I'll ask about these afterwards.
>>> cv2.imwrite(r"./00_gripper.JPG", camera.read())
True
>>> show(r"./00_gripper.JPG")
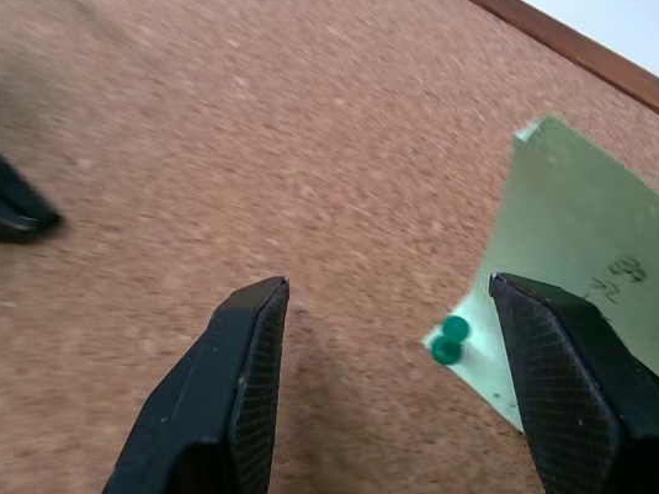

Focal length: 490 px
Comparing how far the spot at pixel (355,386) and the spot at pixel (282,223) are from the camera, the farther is the spot at pixel (282,223).
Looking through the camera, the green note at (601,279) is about 3.4 in away.
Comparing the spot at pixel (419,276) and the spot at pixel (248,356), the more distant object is the spot at pixel (419,276).
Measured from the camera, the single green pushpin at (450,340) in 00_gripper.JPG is 4.6 in away.
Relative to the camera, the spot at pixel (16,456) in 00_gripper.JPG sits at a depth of 3.9 in.
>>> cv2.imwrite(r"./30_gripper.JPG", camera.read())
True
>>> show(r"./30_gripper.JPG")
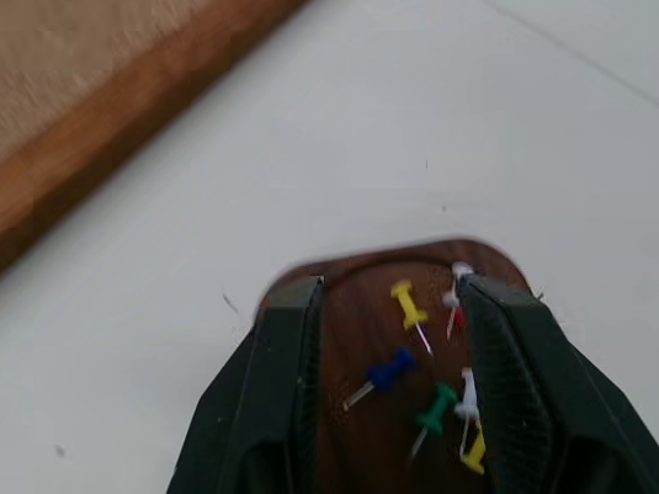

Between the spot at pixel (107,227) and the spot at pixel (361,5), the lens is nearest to the spot at pixel (107,227).
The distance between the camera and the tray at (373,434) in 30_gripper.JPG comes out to 5.2 in.
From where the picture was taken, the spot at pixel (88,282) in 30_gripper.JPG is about 5.5 in away.
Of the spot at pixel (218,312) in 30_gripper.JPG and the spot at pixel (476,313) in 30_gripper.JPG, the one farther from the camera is the spot at pixel (218,312) in 30_gripper.JPG.
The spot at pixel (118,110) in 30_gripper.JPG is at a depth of 5.9 in.
